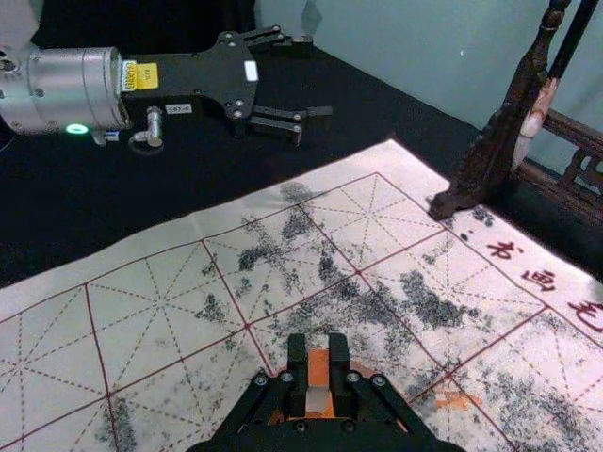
Seen from the camera, point <133, 18> lies at a depth of 732 millimetres.
The camera is separated from point <58, 40> by 700 millimetres.
Between point <42, 189> and point <120, 410>, the greater distance from the camera belongs to point <42, 189>.
